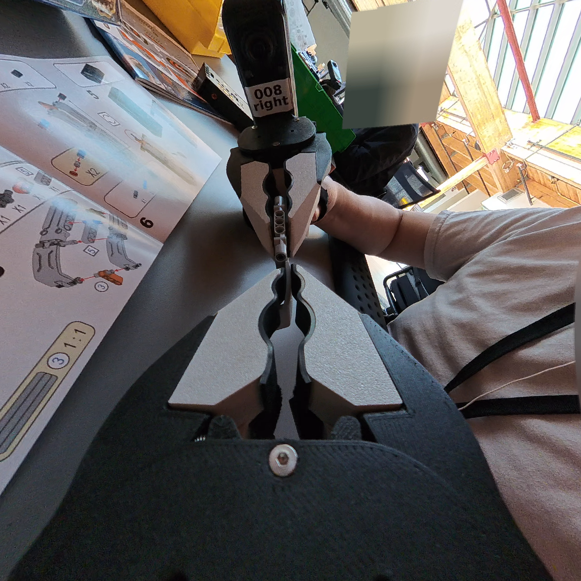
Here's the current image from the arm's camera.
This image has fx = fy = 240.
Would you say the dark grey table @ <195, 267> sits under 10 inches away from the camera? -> Yes.
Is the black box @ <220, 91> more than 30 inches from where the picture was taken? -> No.
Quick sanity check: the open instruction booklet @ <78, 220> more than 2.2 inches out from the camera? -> Yes.
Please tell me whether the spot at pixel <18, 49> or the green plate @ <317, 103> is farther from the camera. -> green plate @ <317, 103>
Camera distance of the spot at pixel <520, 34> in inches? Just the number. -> 188.0
